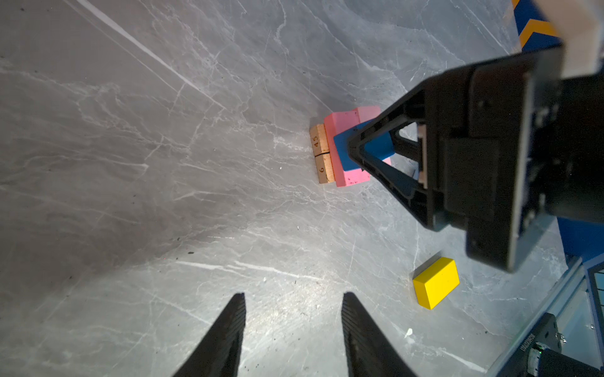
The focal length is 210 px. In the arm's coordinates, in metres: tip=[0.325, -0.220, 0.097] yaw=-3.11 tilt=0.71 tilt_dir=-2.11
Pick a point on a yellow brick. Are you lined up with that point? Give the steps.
Yellow brick: pixel (435, 283)
Going straight down, the gripper lands at: (248, 264)
Offset right in the picture ≈ 0.211 m
Offset up in the picture ≈ -0.039 m
Picture right, in the arm's axes = (cos(yaw), sin(yaw)) = (cos(-3.11), sin(-3.11)) = (-1.000, -0.032)
Picture up, in the arm's axes = (-sin(yaw), cos(yaw)) = (0.032, -1.000)
Move = offset right × picture right + offset up × picture up = 0.211 × (-1.000, -0.032) + (-0.039) × (0.032, -1.000) = (-0.212, 0.032) m
Target = tip + move = (0.325, -0.220) + (-0.212, 0.032) = (0.113, -0.188) m
Distance to move = √((-0.212)² + 0.032²) = 0.214 m
Lined up (within 0.02 m)? 0.214 ≥ 0.02, so no
